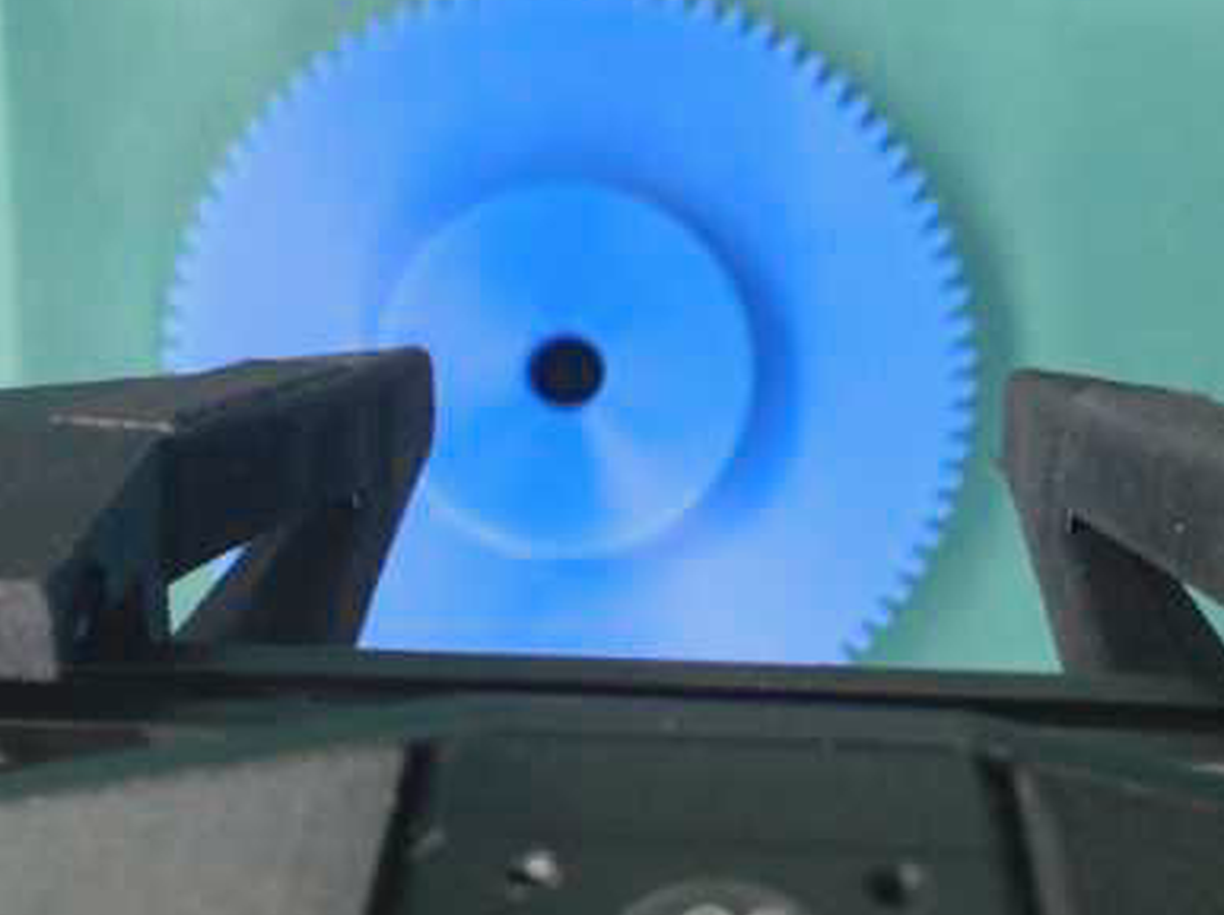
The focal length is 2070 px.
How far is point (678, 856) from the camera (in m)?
0.091
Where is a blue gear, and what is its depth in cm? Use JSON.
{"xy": [666, 262], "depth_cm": 28.7}
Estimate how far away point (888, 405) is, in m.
0.290
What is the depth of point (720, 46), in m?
0.288
